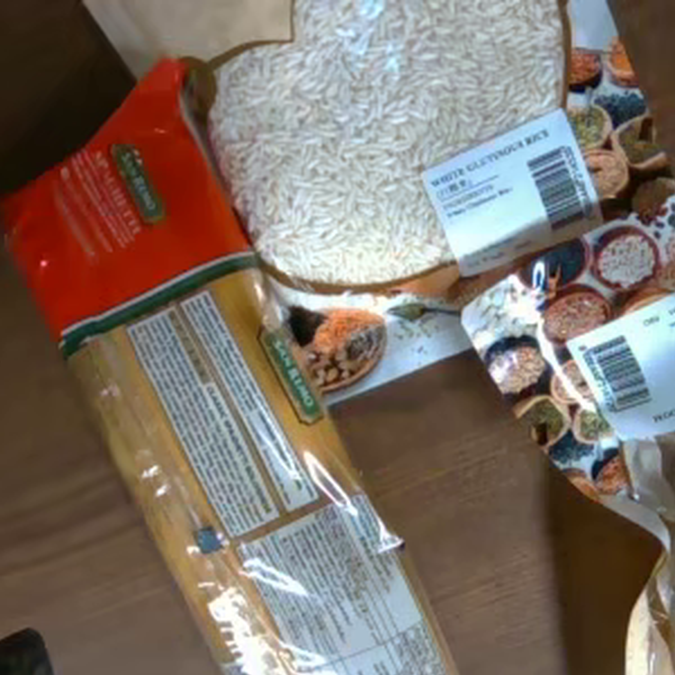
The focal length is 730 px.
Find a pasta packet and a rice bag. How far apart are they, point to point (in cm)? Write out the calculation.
Pasta packet: pixel (268, 541), depth ≈ 23.5 cm
Rice bag: pixel (381, 136), depth ≈ 23.5 cm
Difference across the image ≈ 13.6 cm
Depth difference = 23.5 − 23.5 = 0.0 cm
Distance = √(difference across the image² + depth difference²) = √(13.6² + 0.0²) = 13.6 cm
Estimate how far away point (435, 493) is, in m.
0.278
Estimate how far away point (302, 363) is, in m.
0.231
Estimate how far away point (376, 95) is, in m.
0.235
